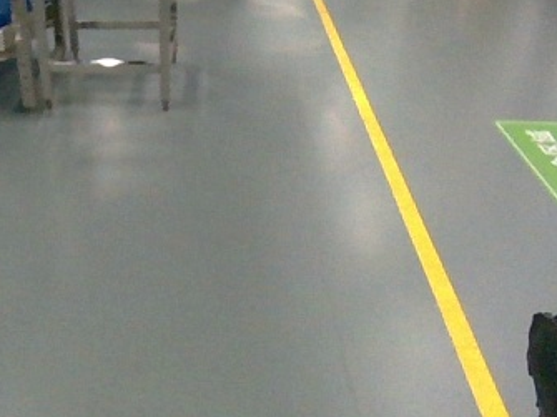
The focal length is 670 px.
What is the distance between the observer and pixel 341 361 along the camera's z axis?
4.967 ft

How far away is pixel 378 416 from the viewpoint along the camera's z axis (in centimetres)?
139.3

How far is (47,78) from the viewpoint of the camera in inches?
98.60

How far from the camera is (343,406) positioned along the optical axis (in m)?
1.40
